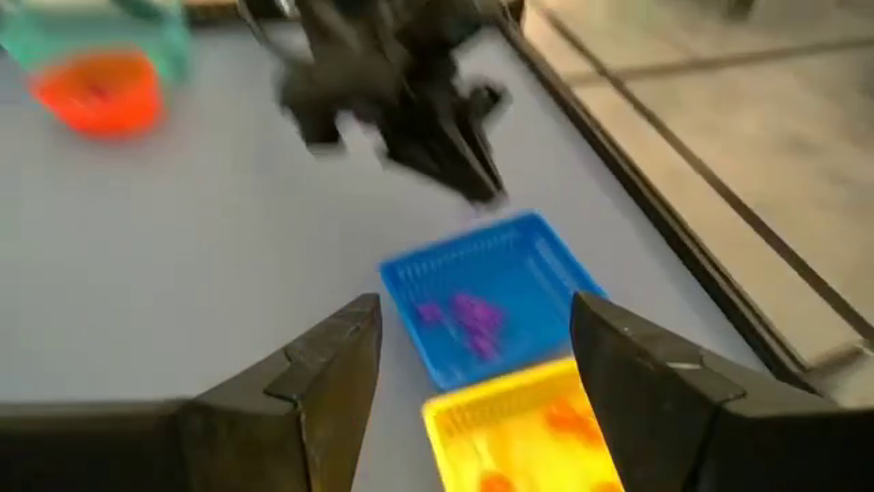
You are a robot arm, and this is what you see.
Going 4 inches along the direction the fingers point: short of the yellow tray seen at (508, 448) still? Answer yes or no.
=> yes
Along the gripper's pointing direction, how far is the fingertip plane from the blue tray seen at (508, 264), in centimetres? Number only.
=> 28.7
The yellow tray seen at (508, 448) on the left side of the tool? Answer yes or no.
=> no
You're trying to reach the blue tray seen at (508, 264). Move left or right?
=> right
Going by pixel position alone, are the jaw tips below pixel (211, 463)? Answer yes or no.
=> no
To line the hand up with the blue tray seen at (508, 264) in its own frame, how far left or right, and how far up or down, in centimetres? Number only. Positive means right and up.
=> 6.0, -10.8
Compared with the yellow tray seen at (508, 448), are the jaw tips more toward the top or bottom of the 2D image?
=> top
